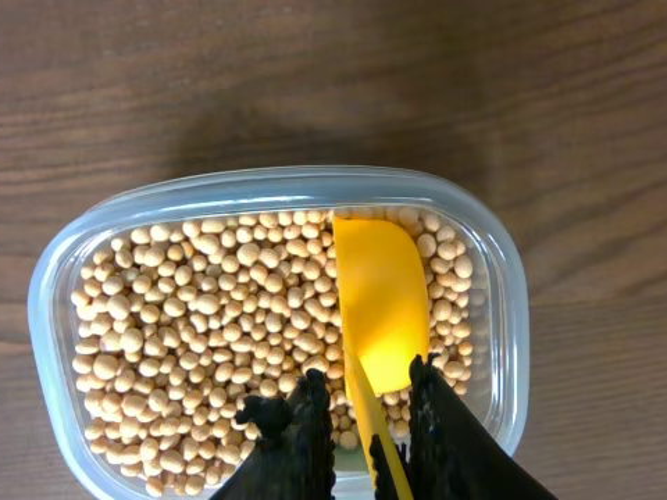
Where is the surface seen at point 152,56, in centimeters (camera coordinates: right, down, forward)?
(-7.9, -8.5, 19.9)

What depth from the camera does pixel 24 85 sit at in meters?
0.205

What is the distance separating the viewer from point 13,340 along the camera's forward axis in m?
0.232

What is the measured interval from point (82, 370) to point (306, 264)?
0.083 meters

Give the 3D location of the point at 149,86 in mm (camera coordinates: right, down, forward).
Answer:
(-81, -72, 202)

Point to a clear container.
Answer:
(53, 278)

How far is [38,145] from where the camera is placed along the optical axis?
211mm

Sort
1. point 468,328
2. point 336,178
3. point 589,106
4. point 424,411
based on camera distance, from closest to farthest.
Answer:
point 424,411 < point 336,178 < point 468,328 < point 589,106

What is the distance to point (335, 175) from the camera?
0.454ft

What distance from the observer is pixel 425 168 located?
0.202 meters

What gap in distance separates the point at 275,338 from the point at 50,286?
75mm

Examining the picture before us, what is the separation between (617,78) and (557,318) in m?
0.112

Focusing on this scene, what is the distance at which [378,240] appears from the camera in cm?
14.9

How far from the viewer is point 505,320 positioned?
0.461 ft

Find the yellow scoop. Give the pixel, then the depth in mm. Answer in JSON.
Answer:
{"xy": [380, 313], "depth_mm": 145}

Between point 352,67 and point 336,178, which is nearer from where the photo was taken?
point 336,178

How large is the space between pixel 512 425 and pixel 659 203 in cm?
13.1

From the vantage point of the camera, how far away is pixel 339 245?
6.01 inches

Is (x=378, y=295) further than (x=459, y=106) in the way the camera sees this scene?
No
